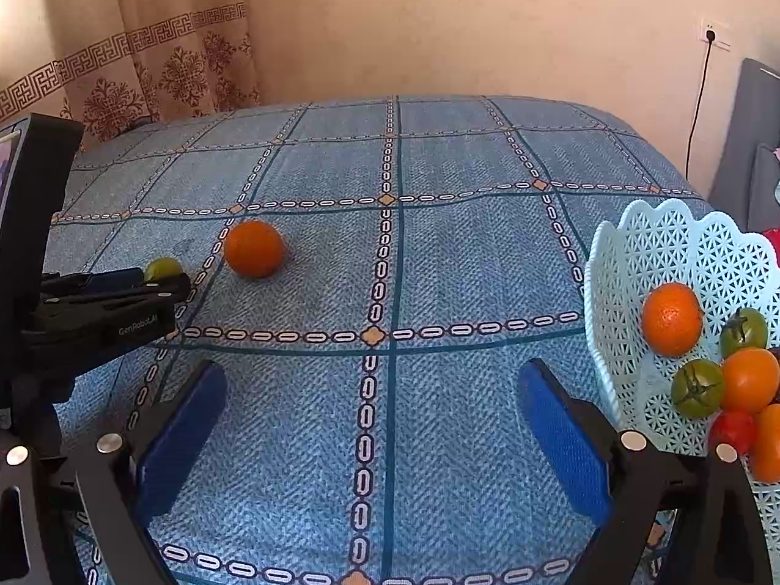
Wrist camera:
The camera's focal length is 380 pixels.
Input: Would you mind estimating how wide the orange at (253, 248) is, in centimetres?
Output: approximately 4.2 cm
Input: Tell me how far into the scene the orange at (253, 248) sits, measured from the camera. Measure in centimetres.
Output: approximately 22.8 cm
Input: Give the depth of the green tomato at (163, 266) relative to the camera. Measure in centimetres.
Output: approximately 22.1 cm
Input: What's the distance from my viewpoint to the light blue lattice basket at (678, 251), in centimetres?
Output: approximately 16.9 cm
